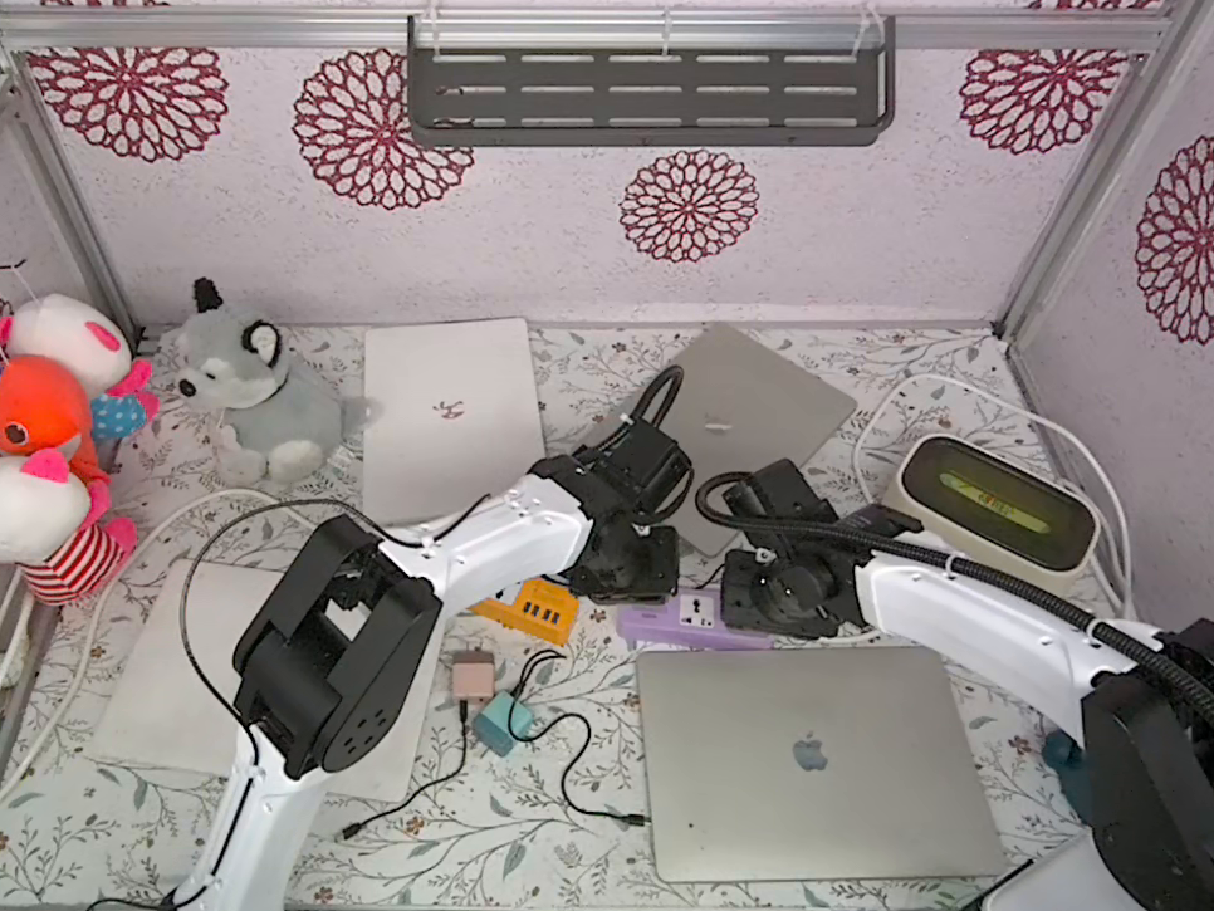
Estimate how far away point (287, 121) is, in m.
1.05
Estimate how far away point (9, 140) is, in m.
1.01
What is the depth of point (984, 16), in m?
0.94
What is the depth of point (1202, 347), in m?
0.95
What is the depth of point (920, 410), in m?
1.15
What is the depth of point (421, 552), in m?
0.58
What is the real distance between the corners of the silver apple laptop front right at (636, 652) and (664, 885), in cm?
21.6
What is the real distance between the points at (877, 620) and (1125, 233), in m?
0.71
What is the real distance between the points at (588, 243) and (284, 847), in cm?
80.4
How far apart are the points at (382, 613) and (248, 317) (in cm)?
50.3
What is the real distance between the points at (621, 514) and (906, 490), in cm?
43.4
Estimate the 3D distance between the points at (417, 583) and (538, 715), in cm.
40.3
